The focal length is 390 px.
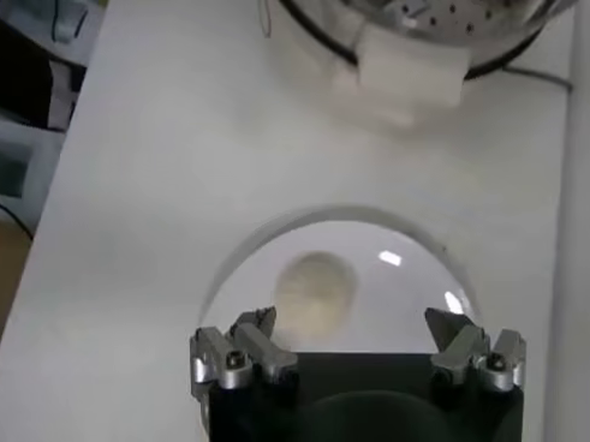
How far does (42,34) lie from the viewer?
3.524ft

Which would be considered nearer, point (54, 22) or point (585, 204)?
point (585, 204)

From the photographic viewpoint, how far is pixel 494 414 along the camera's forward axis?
0.13 m

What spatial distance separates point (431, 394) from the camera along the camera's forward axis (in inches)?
5.39

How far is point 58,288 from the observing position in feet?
1.40

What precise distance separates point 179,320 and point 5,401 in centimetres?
17.6

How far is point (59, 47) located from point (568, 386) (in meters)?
1.29

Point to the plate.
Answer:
(413, 245)

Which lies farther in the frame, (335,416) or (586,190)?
(586,190)

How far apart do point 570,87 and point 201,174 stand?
489mm

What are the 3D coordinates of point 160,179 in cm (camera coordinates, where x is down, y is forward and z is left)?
(-4.5, 44.7, 14.6)

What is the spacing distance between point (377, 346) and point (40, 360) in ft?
1.13

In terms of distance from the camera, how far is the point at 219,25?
477mm

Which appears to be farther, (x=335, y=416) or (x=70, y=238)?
(x=70, y=238)

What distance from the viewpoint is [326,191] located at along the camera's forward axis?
1.486 feet

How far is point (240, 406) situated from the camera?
0.441ft

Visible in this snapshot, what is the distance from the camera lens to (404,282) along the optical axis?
0.43 m

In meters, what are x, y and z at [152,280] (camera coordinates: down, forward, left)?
(0.063, 0.431, 0.150)
